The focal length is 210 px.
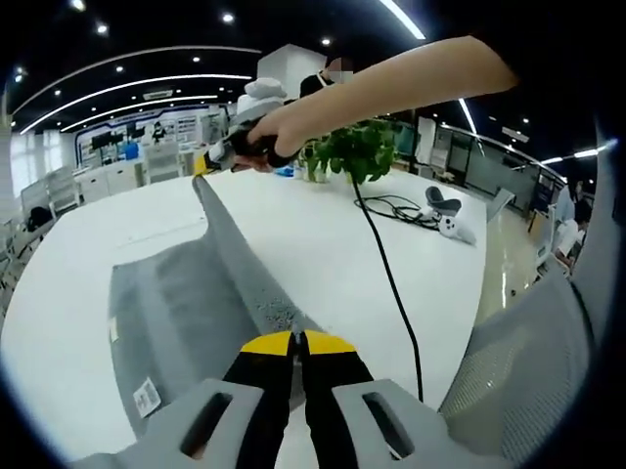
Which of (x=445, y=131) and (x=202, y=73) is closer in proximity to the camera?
(x=202, y=73)

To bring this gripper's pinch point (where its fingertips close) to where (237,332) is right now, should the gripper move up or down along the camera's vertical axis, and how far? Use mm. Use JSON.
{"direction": "down", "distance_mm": 64}

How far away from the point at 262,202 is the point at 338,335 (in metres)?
0.470

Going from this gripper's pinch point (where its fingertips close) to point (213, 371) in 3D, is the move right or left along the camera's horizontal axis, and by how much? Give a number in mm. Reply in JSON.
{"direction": "left", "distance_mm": 96}

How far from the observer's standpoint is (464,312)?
0.866 feet

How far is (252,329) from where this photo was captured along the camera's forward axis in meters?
0.229

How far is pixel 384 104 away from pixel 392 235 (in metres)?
0.376

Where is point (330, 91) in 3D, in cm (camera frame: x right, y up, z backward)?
(2.5, 15.5, -17.9)

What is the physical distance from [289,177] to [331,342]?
2.961 ft

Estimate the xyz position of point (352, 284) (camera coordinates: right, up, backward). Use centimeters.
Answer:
(7.3, -7.5, -32.2)

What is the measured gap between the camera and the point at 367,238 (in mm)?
462

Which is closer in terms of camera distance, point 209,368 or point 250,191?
point 209,368

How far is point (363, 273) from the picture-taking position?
35.0 centimetres

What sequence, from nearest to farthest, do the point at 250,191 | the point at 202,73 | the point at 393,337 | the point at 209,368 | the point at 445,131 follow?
1. the point at 209,368
2. the point at 393,337
3. the point at 250,191
4. the point at 202,73
5. the point at 445,131

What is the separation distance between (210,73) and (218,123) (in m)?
2.351

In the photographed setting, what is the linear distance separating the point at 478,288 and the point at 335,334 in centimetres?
33.9

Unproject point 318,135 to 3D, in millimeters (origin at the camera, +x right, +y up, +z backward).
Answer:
(13, 119, -220)

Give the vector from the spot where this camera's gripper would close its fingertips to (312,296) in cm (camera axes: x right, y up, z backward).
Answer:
(1.1, -3.4, -16.8)

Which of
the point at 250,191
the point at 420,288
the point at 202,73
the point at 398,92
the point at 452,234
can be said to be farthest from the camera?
the point at 202,73

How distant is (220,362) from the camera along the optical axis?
183 mm

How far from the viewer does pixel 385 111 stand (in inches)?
6.95

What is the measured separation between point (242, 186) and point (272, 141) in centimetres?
54.3

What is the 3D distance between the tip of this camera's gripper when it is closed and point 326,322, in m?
0.142

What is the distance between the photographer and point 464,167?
461.5 centimetres

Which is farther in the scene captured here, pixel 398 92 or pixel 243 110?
pixel 243 110

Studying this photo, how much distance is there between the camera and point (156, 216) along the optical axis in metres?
0.483

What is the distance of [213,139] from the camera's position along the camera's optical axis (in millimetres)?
2902
